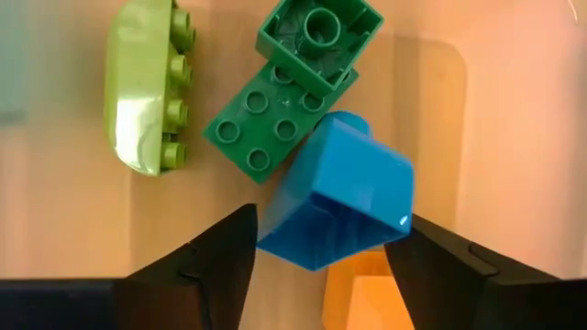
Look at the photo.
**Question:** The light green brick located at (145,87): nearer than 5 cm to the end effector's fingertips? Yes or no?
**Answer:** no

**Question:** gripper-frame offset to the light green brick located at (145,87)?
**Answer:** left 6.3 cm, then up 4.6 cm, then forward 1.0 cm

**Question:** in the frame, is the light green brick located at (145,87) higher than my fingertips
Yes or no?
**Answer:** yes

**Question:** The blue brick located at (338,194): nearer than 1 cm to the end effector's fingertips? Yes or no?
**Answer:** no

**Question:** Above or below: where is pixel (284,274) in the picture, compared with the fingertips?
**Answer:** below

